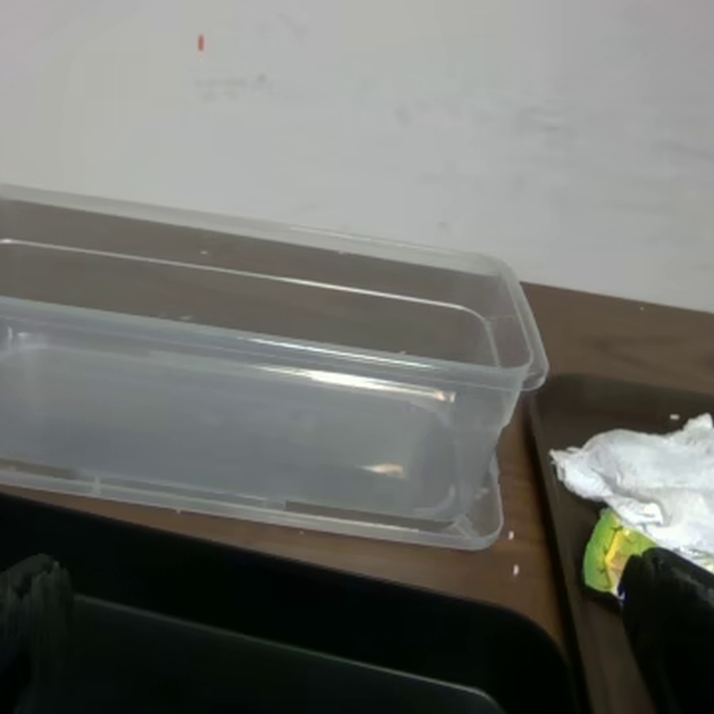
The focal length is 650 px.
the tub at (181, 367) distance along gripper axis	18.6 centimeters.
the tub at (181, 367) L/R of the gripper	Left.
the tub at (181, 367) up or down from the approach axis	Down.
